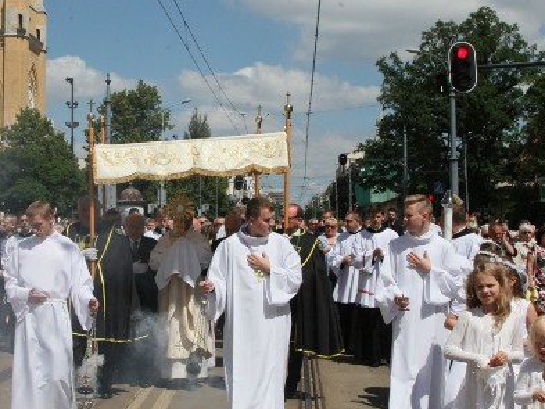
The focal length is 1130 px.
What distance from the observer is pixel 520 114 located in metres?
62.9

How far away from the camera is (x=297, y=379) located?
11419 mm

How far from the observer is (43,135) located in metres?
65.4

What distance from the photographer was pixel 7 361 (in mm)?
15113

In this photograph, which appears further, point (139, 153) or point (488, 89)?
point (488, 89)

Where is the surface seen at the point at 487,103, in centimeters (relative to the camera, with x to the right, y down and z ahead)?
(1124, -532, 5997)

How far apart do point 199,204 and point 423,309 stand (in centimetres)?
4582

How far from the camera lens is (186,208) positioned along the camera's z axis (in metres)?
13.2

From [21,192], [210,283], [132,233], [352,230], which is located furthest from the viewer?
[21,192]

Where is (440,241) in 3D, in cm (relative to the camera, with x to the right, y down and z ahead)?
(132, 29, 900)

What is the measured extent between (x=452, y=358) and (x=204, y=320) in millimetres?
6630

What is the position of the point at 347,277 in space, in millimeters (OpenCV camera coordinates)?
(988, 974, 15093)

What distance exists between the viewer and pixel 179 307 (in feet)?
43.2

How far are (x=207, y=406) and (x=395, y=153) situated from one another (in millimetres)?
54443

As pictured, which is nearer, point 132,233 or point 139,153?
point 132,233

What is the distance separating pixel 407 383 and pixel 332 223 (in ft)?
25.5

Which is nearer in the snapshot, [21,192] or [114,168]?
[114,168]

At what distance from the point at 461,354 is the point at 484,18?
5845 centimetres

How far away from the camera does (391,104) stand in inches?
2539

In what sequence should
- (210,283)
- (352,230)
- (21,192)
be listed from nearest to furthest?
(210,283) → (352,230) → (21,192)

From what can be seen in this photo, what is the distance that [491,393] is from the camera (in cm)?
670

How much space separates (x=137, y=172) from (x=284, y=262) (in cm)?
897

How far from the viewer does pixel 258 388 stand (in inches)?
334
